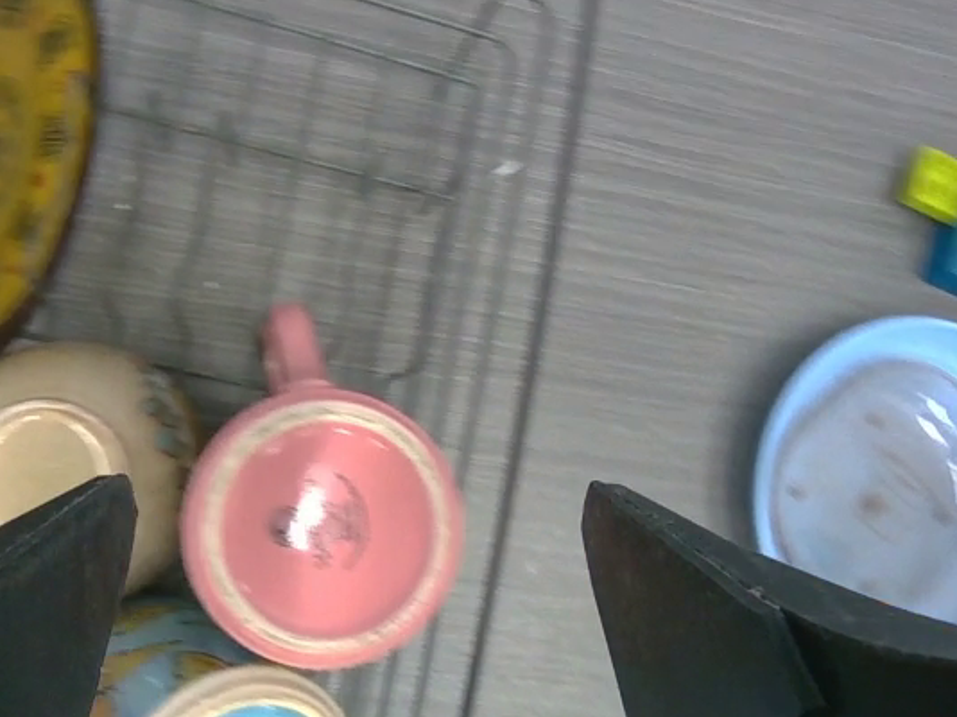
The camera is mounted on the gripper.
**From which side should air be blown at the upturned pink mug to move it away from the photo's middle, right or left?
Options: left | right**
right

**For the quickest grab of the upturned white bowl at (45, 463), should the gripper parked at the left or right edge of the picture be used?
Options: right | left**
left

